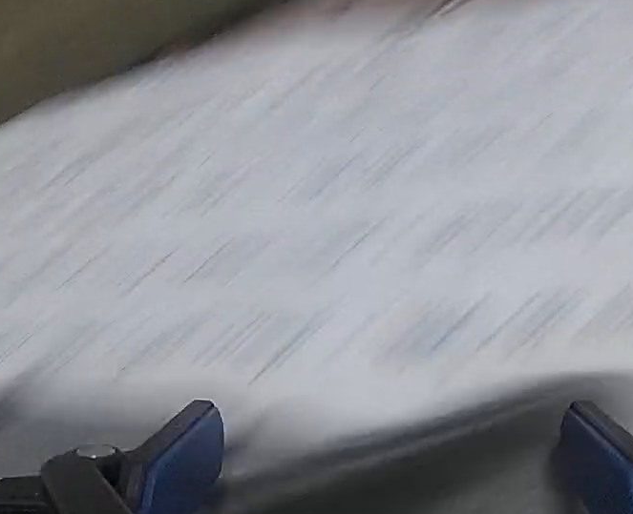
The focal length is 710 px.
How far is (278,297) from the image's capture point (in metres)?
0.33

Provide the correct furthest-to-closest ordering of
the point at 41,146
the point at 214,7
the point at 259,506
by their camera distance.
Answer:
the point at 214,7 > the point at 41,146 > the point at 259,506

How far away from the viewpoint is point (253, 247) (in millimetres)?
371

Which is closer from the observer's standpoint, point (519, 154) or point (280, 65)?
point (519, 154)

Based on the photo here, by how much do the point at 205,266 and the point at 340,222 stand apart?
7.5cm

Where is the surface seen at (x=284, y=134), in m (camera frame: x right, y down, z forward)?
(-0.022, -0.081, 0.475)

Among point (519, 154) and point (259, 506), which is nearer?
point (259, 506)

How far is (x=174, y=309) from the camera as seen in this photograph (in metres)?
0.35

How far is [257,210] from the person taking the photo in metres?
0.40

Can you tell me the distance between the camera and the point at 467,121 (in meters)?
0.40

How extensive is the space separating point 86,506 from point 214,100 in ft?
1.71

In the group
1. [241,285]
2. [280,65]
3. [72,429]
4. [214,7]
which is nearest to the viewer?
[72,429]

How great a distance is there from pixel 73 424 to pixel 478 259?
0.19 metres

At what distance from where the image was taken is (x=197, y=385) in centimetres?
29.3

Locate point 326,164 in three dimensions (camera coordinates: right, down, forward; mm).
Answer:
(5, -54, 416)

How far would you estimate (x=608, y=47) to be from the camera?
0.42 m

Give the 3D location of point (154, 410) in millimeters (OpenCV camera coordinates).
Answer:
(-68, 64, 290)

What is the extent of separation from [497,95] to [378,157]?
0.274 feet

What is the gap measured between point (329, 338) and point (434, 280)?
50 mm

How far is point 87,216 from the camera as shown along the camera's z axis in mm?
489

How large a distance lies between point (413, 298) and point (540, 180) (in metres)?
0.09

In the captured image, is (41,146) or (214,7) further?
(214,7)

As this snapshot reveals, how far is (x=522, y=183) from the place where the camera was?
32.7 centimetres
